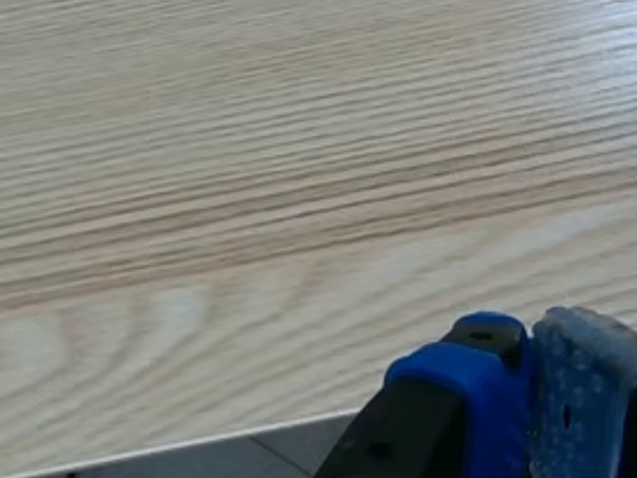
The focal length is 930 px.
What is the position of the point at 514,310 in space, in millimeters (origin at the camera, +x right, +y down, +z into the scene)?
(42, 15, 196)

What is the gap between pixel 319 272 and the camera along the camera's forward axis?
20.4 cm

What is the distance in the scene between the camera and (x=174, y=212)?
0.695 feet

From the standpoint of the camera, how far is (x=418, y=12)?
0.698 feet

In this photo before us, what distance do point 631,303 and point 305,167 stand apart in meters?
0.08

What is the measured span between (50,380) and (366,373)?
69mm

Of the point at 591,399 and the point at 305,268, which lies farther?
the point at 305,268

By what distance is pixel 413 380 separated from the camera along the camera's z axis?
10.4 cm

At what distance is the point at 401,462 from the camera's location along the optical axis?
0.09 metres

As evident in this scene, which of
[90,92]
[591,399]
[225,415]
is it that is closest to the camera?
[591,399]

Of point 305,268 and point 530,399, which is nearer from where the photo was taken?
point 530,399

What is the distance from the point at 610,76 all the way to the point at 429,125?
0.138ft

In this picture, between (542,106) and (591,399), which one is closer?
(591,399)

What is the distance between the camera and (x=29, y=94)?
0.731ft

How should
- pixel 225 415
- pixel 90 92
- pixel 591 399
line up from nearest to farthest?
pixel 591 399, pixel 225 415, pixel 90 92

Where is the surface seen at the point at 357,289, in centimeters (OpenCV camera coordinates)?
(0.9, 1.1, 20.2)

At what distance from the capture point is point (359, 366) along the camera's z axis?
198 millimetres

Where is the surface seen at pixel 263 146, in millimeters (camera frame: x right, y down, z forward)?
(-12, -20, 212)

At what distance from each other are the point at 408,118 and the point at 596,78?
0.04m

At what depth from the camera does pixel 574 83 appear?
0.669ft

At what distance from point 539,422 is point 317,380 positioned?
8.0cm

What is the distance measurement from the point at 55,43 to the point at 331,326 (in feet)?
0.30

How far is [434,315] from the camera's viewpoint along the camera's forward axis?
0.650 feet
